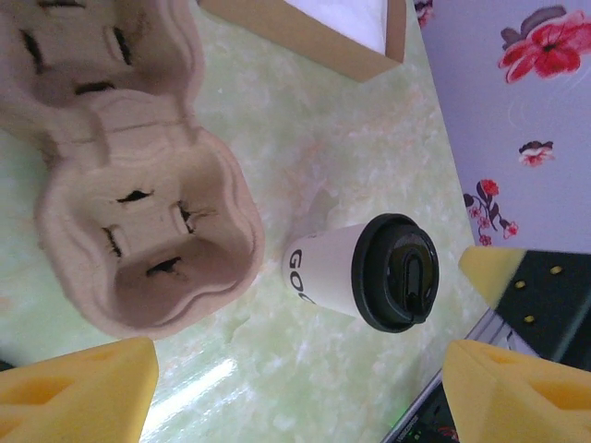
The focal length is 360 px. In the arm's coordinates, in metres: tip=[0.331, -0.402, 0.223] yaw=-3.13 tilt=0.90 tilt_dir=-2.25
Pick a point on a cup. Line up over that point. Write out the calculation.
Cup: pixel (372, 271)
Going straight down, the gripper lands at: (151, 301)
Gap right in the image ≈ 0.136 m
Gap up in the image ≈ 0.017 m
Image right, in the arm's axes = (cos(yaw), sin(yaw)) = (cos(-3.13), sin(-3.13)) = (-1.000, -0.012)
Image up, in the arm's axes = (-sin(yaw), cos(yaw)) = (0.012, -1.000)
Move = gap right × image right + gap up × image up = 0.136 × (-1.000, -0.012) + 0.017 × (0.012, -1.000) = (-0.136, -0.019) m
Goal = tip + move = (0.331, -0.402) + (-0.136, -0.019) = (0.195, -0.421) m
Distance to move = √((-0.136)² + (-0.019)²) = 0.137 m
Lined up already (within 0.02 m)? 0.137 ≥ 0.02, so no
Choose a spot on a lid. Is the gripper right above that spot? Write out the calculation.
Lid: pixel (394, 268)
Going straight down, the gripper lands at: (151, 301)
Gap right in the image ≈ 0.150 m
Gap up in the image ≈ 0.020 m
Image right, in the arm's axes = (cos(yaw), sin(yaw)) = (cos(-3.13), sin(-3.13)) = (-1.000, -0.012)
Image up, in the arm's axes = (-sin(yaw), cos(yaw)) = (0.012, -1.000)
Move = gap right × image right + gap up × image up = 0.150 × (-1.000, -0.012) + 0.020 × (0.012, -1.000) = (-0.150, -0.022) m
Goal = tip + move = (0.331, -0.402) + (-0.150, -0.022) = (0.181, -0.424) m
Distance to move = √((-0.150)² + (-0.022)²) = 0.152 m
Lined up (within 0.02 m)? 0.152 ≥ 0.02, so no
